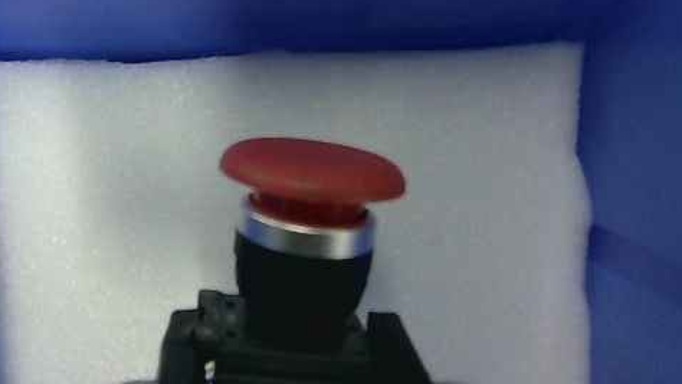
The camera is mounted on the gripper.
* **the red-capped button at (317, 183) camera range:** 5 inches
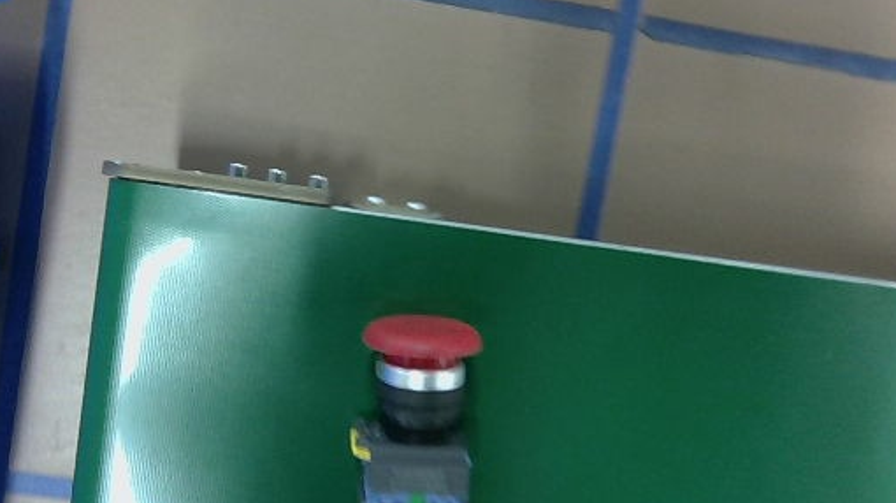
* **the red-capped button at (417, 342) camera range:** 11 inches
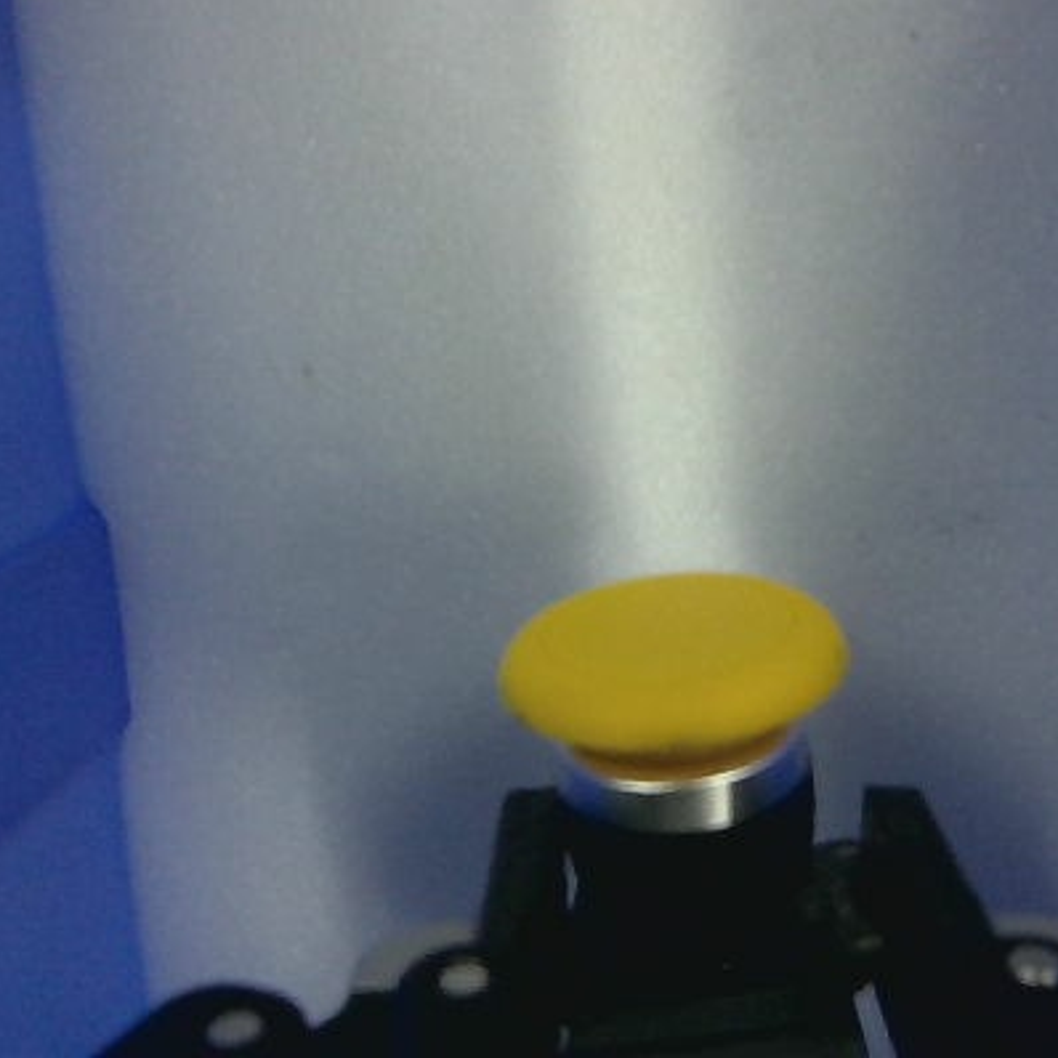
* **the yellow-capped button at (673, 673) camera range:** 6 inches
